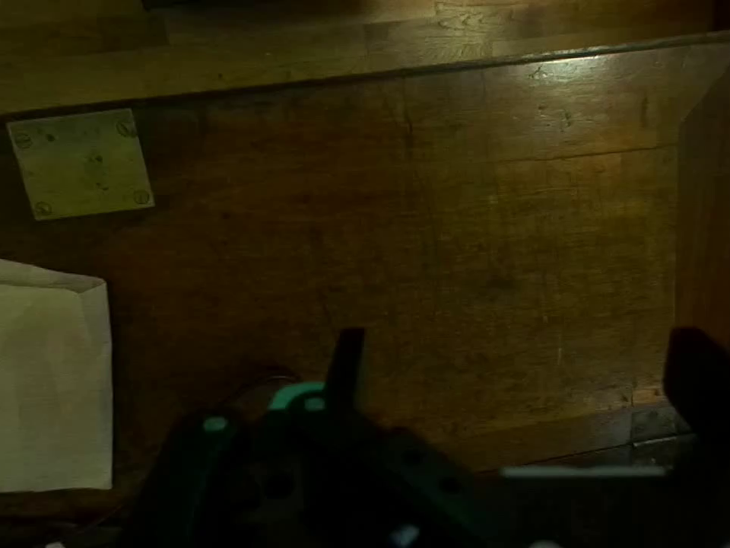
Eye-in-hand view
<question>Depth reading at the surface at <239, 400>?</question>
<answer>435 millimeters</answer>
<question>What is the distance between the camera and the surface at <387, 190>?</question>
<answer>396 millimeters</answer>
<question>Where in the image do you see a panel, and how far from the camera (in mm)?</question>
<answer><474, 227>, 408 millimeters</answer>
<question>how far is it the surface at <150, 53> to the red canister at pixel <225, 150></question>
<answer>Can't see any red canister</answer>
